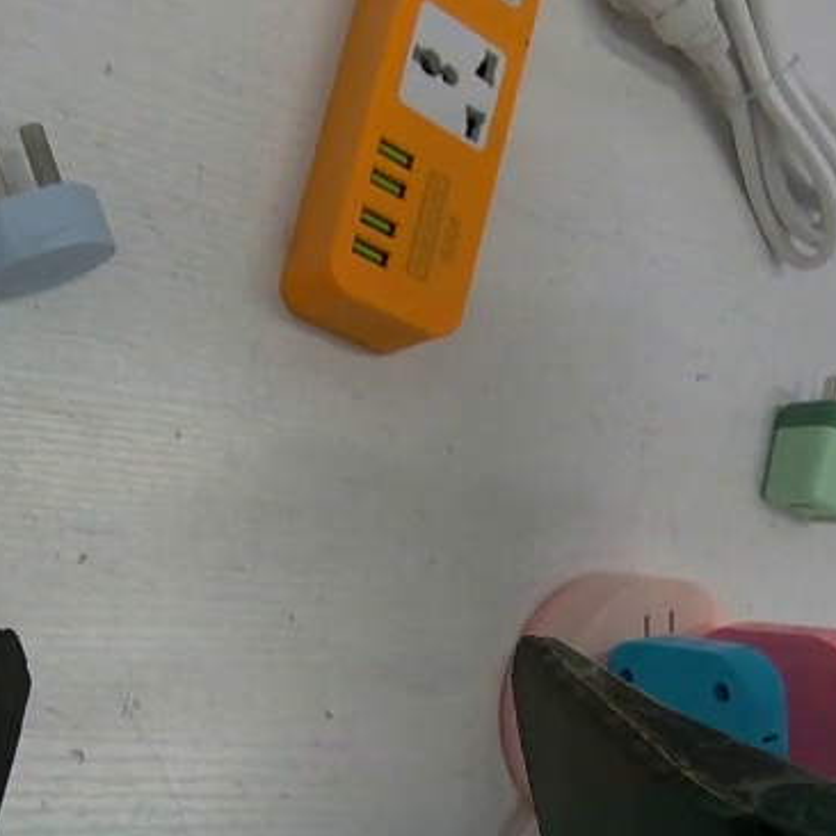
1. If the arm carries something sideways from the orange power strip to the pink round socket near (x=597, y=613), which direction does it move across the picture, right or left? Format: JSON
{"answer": "right"}
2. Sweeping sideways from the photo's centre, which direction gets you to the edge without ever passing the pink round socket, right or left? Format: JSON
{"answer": "left"}
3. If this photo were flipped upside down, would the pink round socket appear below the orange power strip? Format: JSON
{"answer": "no"}
